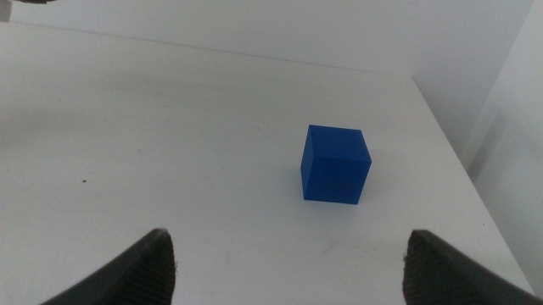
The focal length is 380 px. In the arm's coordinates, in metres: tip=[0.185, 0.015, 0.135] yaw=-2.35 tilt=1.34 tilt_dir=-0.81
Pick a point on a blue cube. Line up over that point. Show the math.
Blue cube: at (336, 160)
Spot straight below the gripper: below the image
Error right in the image: about 0.061 m
Error up in the image: about 0.189 m
Image right, in the arm's axes = (cos(yaw), sin(yaw)) = (cos(-2.35), sin(-2.35)) = (-0.703, -0.711)
Image up, in the arm's axes = (-sin(yaw), cos(yaw)) = (0.711, -0.703)
Move = error right * image right + error up * image up = 0.061 * (-0.703, -0.711) + 0.189 * (0.711, -0.703) = (0.091, -0.176) m
Target = tip + move = (0.185, 0.015) + (0.091, -0.176) = (0.276, -0.161) m
Distance to move = sqrt(0.091^2 + (-0.176)^2) = 0.198 m
Lined up before moving (within 0.02 m)? 0.198 >= 0.02, so no
